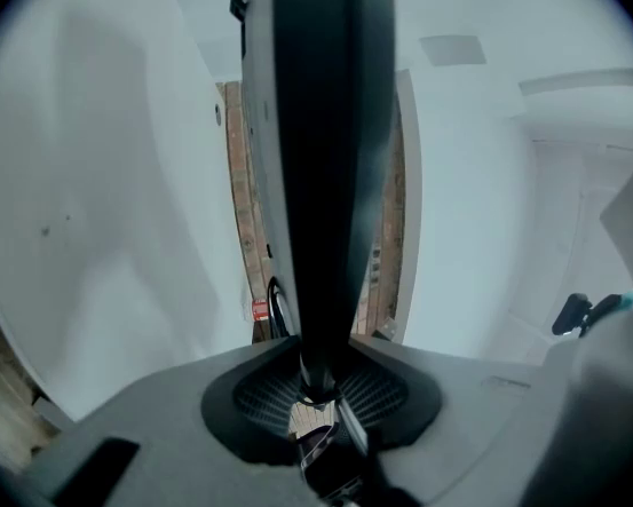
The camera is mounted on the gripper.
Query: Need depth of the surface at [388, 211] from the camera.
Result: 78.9 centimeters
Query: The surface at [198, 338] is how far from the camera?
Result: 23.7 centimeters
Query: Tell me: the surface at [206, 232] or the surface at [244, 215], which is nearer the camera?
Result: the surface at [206, 232]
